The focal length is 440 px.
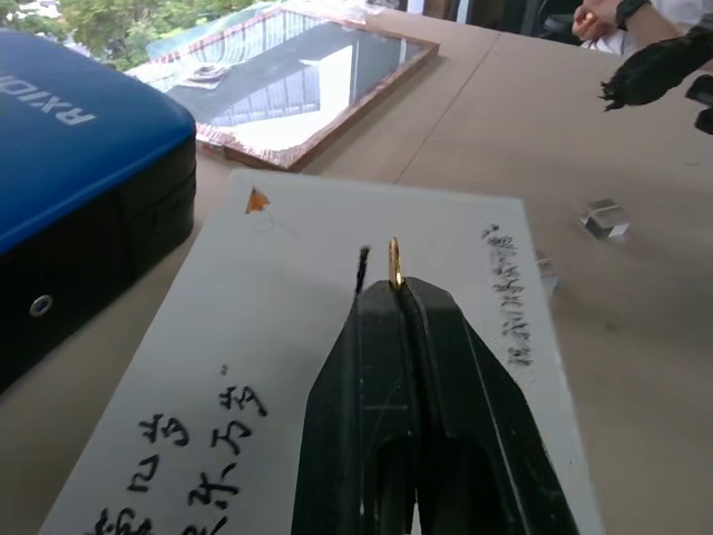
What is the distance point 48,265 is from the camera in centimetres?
19.4

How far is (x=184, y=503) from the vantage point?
0.089 meters

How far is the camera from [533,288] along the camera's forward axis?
13.4 centimetres

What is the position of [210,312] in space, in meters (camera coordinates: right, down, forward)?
(-0.042, 0.013, 0.123)

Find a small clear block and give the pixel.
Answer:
(602,217)

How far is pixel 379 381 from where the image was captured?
0.204 ft

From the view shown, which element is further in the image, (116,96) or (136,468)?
(116,96)

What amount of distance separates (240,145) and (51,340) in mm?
233

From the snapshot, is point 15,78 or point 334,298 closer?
point 334,298

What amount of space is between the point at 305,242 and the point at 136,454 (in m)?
0.075

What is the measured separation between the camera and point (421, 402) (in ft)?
0.205

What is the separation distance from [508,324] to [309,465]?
0.083 metres

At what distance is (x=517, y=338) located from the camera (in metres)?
0.122

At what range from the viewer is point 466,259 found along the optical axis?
0.461ft

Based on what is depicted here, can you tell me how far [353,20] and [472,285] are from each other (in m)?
0.625

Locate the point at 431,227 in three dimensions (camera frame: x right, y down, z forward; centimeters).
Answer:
(2.5, -1.3, 15.1)

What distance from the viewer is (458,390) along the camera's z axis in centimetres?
6.1

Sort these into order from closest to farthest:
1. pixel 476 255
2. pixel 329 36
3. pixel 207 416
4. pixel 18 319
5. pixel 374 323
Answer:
pixel 374 323 < pixel 207 416 < pixel 476 255 < pixel 18 319 < pixel 329 36

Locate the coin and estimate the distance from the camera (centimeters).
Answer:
[393,262], 11.7 centimeters
